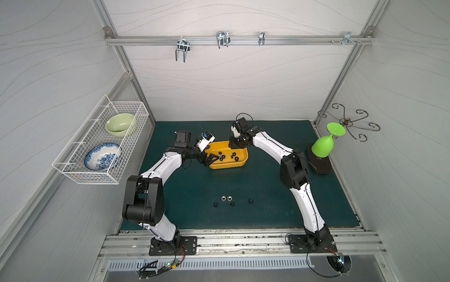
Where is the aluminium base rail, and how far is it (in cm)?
(212, 243), 76.4 cm
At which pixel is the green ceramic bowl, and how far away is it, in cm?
(118, 125), 73.2 cm
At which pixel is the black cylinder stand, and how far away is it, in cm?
(325, 165), 99.8 cm
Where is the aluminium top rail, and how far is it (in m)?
(359, 40), 0.802 m
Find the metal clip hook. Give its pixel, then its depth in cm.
(223, 40), 77.9 cm
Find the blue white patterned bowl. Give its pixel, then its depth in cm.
(102, 157), 65.5 cm
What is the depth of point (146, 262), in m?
0.735
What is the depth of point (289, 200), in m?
0.680
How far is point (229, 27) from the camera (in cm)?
79.8
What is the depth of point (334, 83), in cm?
102.4
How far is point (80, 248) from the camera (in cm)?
64.0
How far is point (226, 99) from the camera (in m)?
1.143
